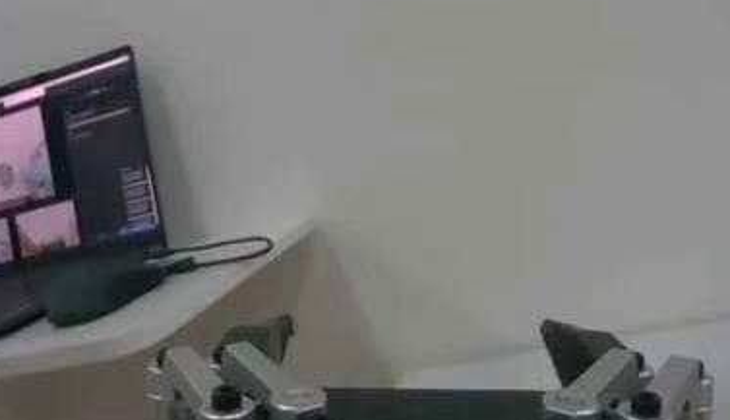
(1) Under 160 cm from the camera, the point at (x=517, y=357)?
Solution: yes
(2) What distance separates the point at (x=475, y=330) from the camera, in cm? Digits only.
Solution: 73
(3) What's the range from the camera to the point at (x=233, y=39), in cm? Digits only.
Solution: 76
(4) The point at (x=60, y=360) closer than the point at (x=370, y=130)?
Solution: yes
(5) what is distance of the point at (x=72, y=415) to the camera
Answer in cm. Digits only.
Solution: 92
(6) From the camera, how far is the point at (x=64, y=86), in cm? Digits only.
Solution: 81
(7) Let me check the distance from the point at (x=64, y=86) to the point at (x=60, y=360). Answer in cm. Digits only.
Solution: 45
